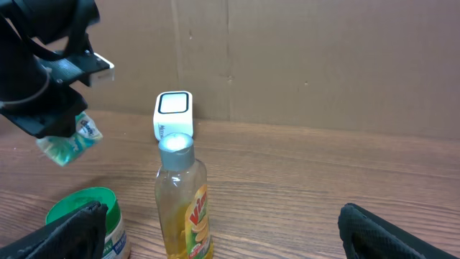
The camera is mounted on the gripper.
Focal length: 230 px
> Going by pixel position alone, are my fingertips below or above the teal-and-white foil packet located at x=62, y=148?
below
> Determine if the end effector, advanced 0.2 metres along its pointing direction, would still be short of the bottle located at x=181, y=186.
no
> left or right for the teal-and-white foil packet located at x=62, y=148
left
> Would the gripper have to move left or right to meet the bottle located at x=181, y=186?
left
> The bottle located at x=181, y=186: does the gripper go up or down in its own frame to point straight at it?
down
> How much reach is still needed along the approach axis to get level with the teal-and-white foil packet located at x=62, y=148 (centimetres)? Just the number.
22.0
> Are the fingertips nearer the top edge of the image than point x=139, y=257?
yes
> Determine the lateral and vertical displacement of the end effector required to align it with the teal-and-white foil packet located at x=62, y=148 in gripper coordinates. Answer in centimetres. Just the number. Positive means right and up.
[-24.2, -9.5]
